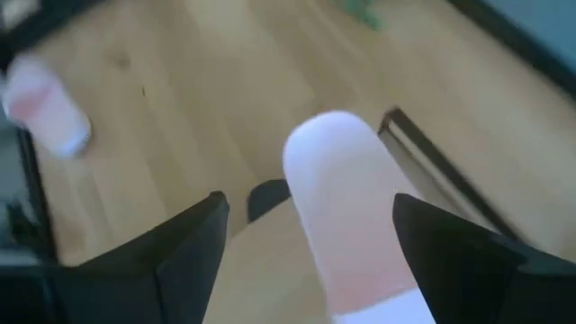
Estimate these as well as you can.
Prompt: Depth of the spot at pixel (375, 138) from the viewer?
Response: 229 millimeters

Prompt: What's the distance from my viewpoint to the spot at pixel (346, 46)?
Response: 445 millimeters

Prompt: Give the depth of the spot at pixel (220, 157) relative to the camera.
Response: 437 millimeters

Prompt: Checking: how far is the spot at pixel (220, 157) from the spot at pixel (172, 265)?
Response: 380 millimeters

Prompt: Depth reading at the spot at pixel (172, 265)?
Response: 65 millimeters

Prompt: From where this photo was taken, how far away is the spot at pixel (139, 132)?
Response: 491 millimeters

Prompt: Along the viewing direction, how far away is the spot at pixel (196, 174)?
Response: 438 millimeters

